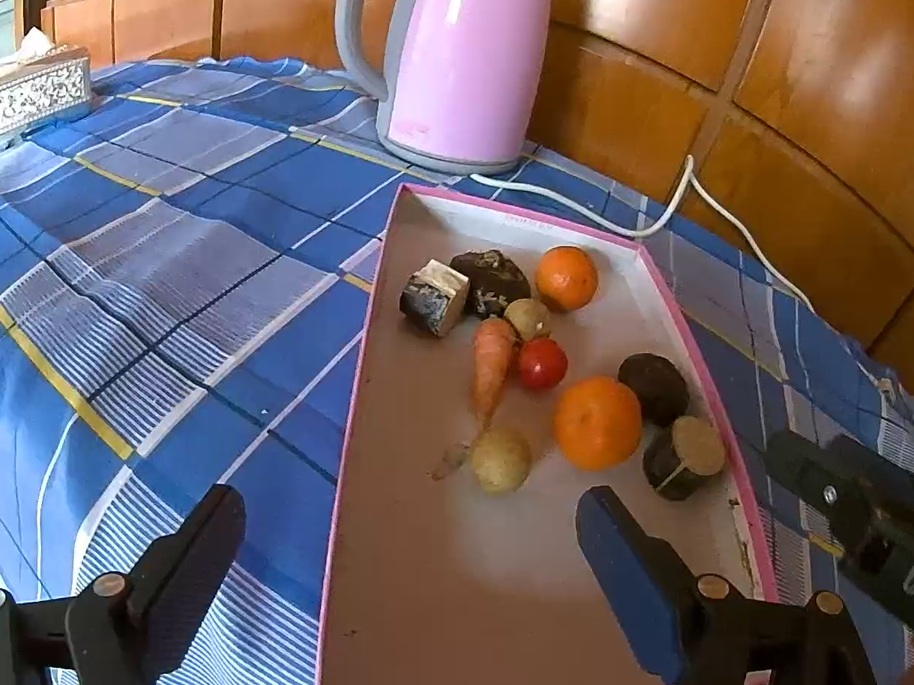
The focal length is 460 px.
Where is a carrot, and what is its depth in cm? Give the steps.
Location: (490, 370)
Opposite edges: (493, 417), (496, 317)
Size in the image = sqrt((496 - 493)^2 + (417 - 317)^2) = 100 px
Physical size ≈ 4.8 cm
Distance = focal length * physical size / size in the image = 460 * 4.8 / 100 = 22.1 cm
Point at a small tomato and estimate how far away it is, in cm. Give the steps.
Location: (541, 364)
Opposite edges: (542, 338), (542, 391)
Size in the image = 391 - 338 = 53 px
Physical size ≈ 2.5 cm
Distance = focal length * physical size / size in the image = 460 * 2.5 / 53 = 21.7 cm
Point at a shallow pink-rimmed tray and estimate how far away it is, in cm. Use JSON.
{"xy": [489, 625], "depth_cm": 14.4}
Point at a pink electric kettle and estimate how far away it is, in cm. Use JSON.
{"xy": [459, 40], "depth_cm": 30.3}
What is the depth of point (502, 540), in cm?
16.7
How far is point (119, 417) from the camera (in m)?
0.172
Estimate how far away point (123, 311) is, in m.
0.210
